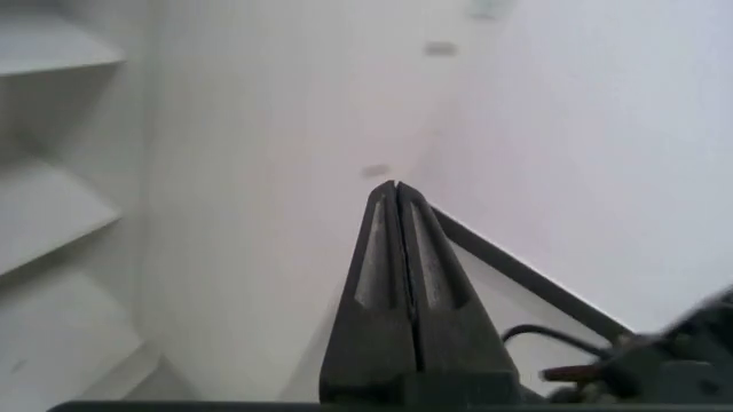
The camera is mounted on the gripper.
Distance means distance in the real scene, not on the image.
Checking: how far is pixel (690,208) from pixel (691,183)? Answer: 3.4cm
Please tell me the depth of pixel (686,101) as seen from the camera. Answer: 44.3cm
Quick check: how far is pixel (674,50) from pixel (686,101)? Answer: 6.2cm
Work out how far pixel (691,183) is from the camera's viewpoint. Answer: 47.4cm
